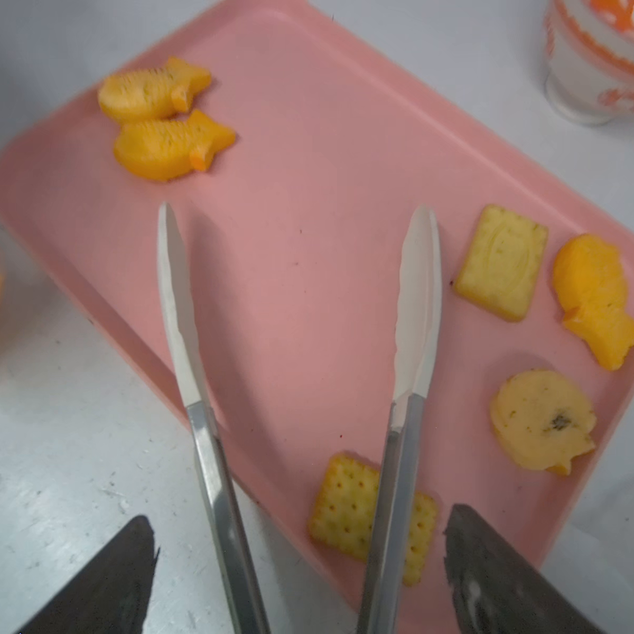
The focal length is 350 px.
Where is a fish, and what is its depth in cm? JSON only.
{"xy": [159, 148], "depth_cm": 18.8}
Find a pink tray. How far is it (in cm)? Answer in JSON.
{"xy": [356, 146], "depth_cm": 21.6}
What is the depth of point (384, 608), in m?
0.11
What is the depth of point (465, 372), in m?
0.17
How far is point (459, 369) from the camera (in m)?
0.17
